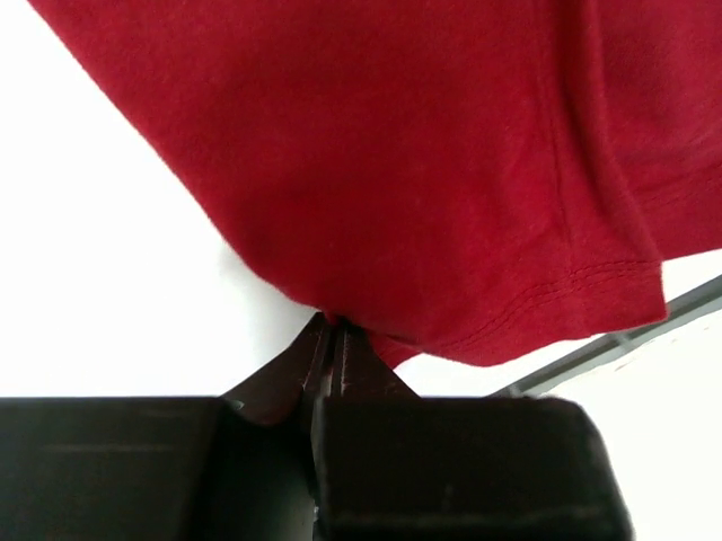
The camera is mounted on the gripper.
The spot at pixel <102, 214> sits 11.7 cm from the camera.
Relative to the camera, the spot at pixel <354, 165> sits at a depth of 11.6 cm.
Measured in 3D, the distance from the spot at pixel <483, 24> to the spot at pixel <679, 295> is 13.6 cm.
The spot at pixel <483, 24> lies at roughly 9.8 cm from the camera.
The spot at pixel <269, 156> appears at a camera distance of 11.1 cm.
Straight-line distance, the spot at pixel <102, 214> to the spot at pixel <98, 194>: 0.6 cm.
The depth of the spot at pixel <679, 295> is 16.9 cm.
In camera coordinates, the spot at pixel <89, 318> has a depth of 13.8 cm.
